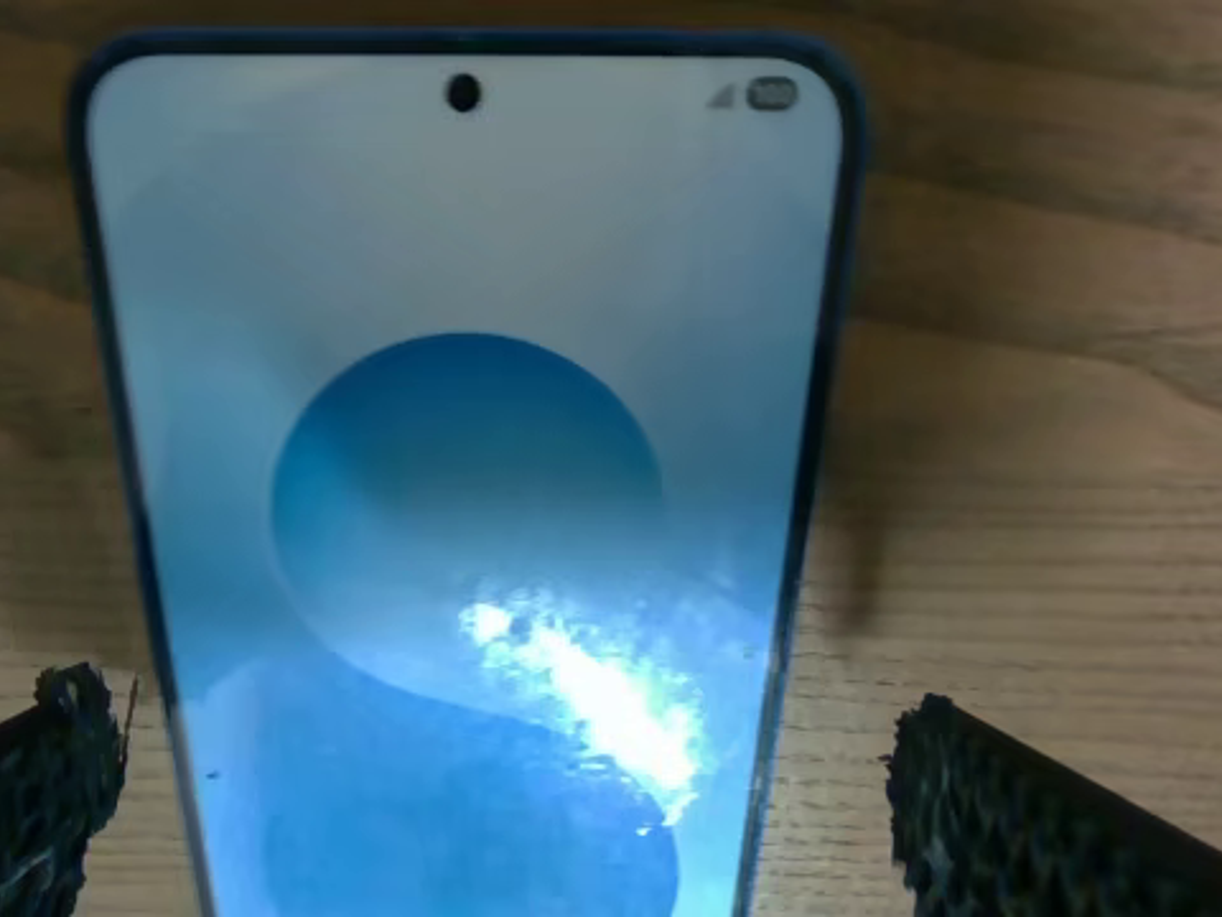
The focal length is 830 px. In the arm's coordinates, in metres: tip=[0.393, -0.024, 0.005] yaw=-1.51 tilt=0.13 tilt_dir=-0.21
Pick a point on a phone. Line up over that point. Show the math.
Phone: pixel (467, 245)
Where the gripper would land: (495, 698)
Offset right in the picture: about -0.003 m
Offset up in the picture: about 0.055 m
Picture right, in the arm's axes = (cos(yaw), sin(yaw)) = (cos(-1.51), sin(-1.51)) = (0.061, -0.998)
Picture up, in the arm's axes = (-sin(yaw), cos(yaw)) = (0.998, 0.061)
Move = offset right * picture right + offset up * picture up = -0.003 * (0.061, -0.998) + 0.055 * (0.998, 0.061) = (0.055, 0.006) m
Target = tip + move = (0.393, -0.024) + (0.055, 0.006) = (0.448, -0.018) m
Distance to move = sqrt(0.055^2 + 0.006^2) = 0.055 m
Lined up before moving (within 0.02 m)? 0.055 >= 0.02, so no
